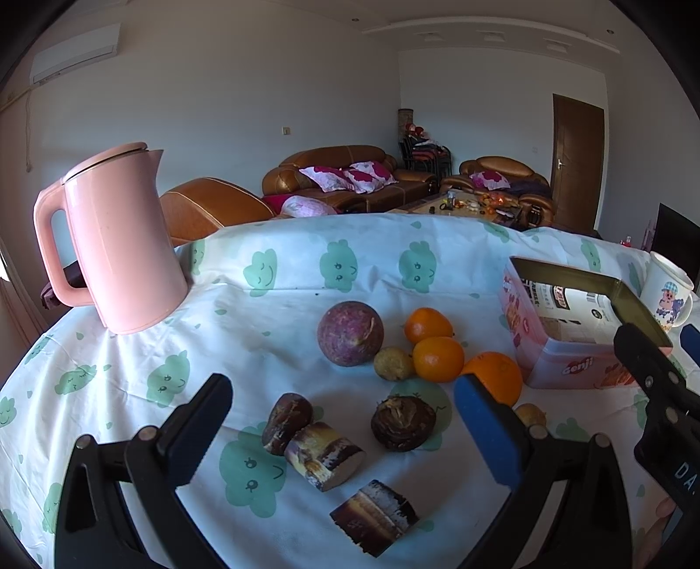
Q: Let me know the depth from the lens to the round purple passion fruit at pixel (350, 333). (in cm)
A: around 18.4 cm
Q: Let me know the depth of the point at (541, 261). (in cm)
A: around 25.0 cm
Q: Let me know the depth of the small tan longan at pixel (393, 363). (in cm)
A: around 18.4 cm
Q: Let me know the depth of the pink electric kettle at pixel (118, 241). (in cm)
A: around 21.2 cm
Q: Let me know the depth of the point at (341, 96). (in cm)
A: around 274.0 cm
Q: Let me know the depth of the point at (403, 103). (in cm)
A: around 362.4 cm
